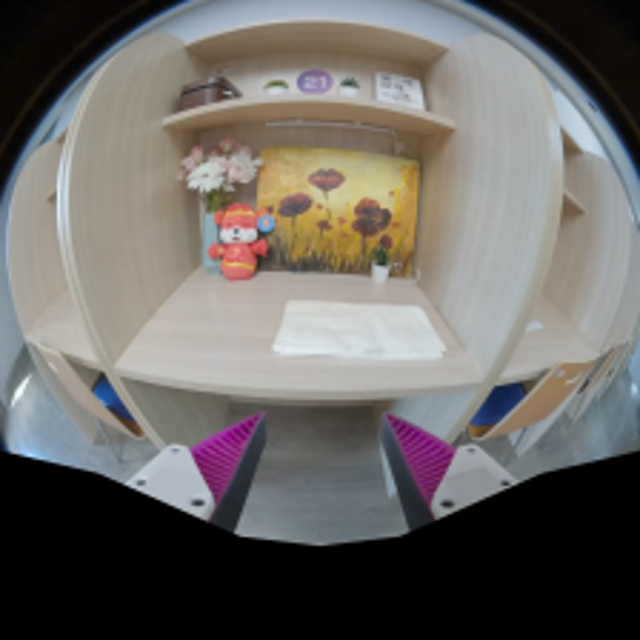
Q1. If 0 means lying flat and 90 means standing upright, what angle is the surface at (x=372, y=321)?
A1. 5 degrees.

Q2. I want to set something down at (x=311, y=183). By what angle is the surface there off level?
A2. 78 degrees.

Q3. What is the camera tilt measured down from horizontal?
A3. 34 degrees.

